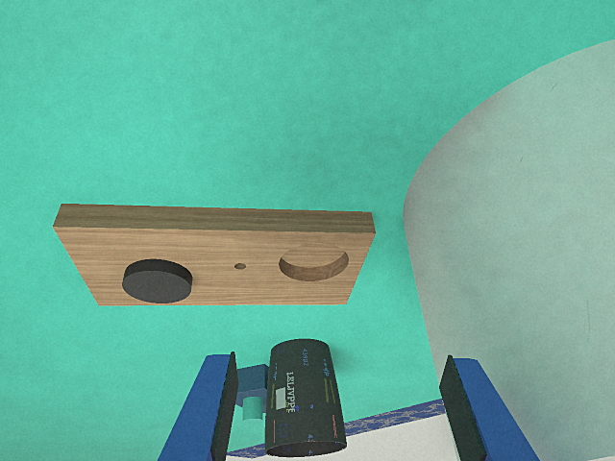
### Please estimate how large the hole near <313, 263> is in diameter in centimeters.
4 centimeters

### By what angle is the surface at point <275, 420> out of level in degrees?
87 deg

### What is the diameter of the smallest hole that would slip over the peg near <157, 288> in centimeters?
4 centimeters

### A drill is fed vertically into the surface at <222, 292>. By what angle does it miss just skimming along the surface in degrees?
90 deg

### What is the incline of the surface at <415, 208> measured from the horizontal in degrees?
88 deg

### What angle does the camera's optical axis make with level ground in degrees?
37 deg

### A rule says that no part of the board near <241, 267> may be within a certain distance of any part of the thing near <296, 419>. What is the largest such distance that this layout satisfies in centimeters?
9 centimeters

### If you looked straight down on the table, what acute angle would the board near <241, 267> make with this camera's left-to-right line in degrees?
7 deg

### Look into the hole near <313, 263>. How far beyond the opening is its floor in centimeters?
1 centimeter

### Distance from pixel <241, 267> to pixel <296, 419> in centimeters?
14 centimeters

